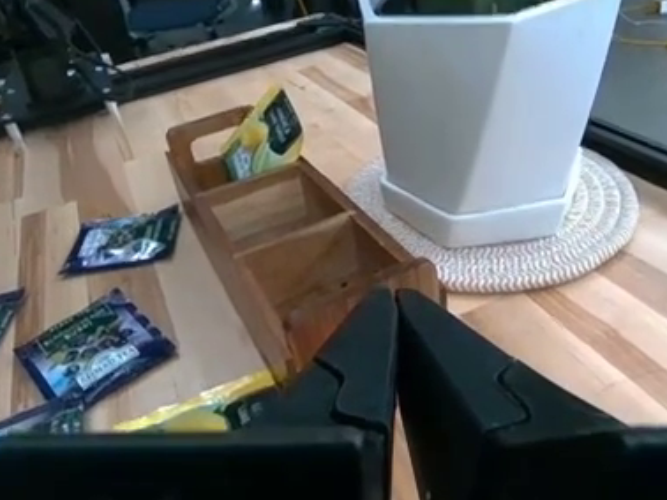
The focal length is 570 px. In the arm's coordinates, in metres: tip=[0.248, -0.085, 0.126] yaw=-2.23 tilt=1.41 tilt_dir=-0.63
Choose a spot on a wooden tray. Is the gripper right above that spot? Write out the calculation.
Wooden tray: pixel (299, 251)
Going straight down, the gripper lands: below the image
Offset right in the image ≈ -0.053 m
Offset up in the image ≈ 0.169 m
Image right, in the arm's axes = (cos(yaw), sin(yaw)) = (cos(-2.23), sin(-2.23)) = (-0.612, -0.790)
Image up, in the arm's axes = (-sin(yaw), cos(yaw)) = (0.790, -0.612)
Move = offset right × image right + offset up × image up = -0.053 × (-0.612, -0.790) + 0.169 × (0.790, -0.612) = (0.166, -0.062) m
New position = tip + move = (0.248, -0.085) + (0.166, -0.062) = (0.414, -0.147) m
Distance to move = √(0.166² + (-0.062)²) = 0.177 m
Lined up (within 0.02 m)? 0.177 ≥ 0.02, so no
